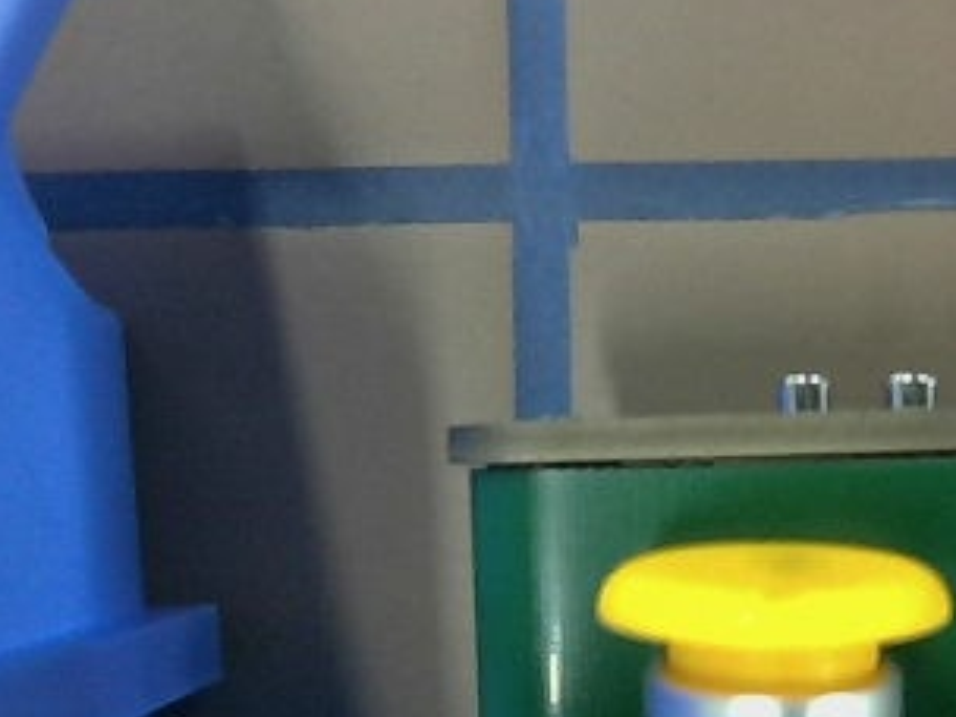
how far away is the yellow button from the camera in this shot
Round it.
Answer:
About 17 centimeters from the camera.
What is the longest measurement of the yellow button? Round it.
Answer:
Around 4 centimeters, longest side.
